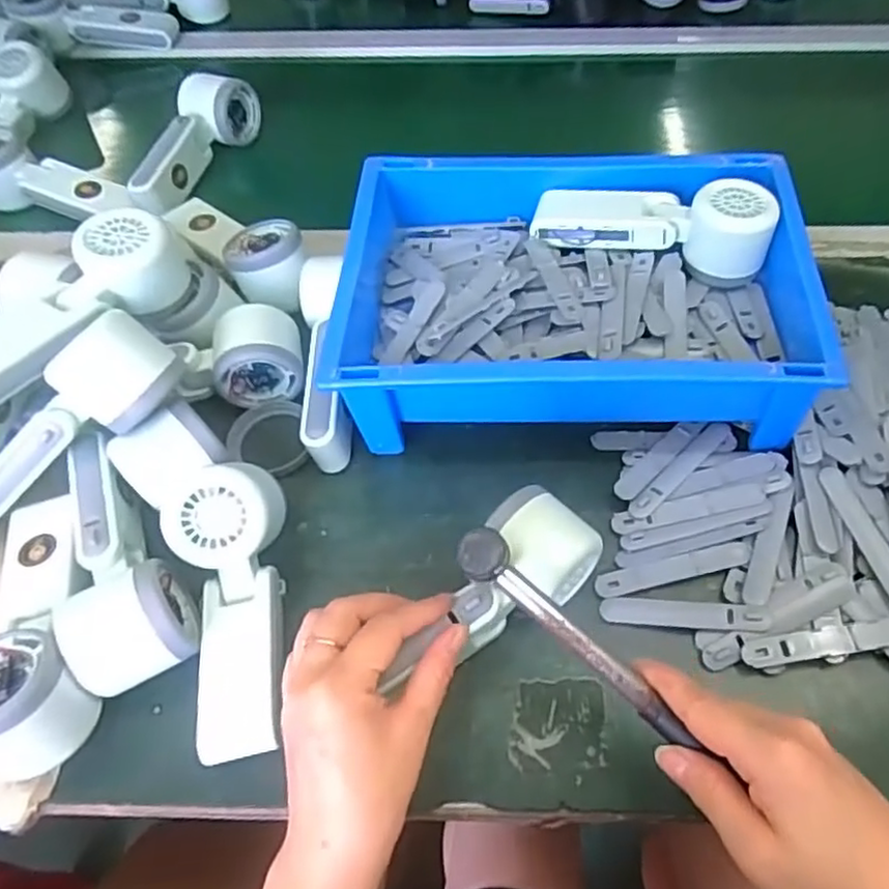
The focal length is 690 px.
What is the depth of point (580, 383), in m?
0.44
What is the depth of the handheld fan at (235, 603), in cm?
38.1
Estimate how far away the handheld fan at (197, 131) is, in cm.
63.6
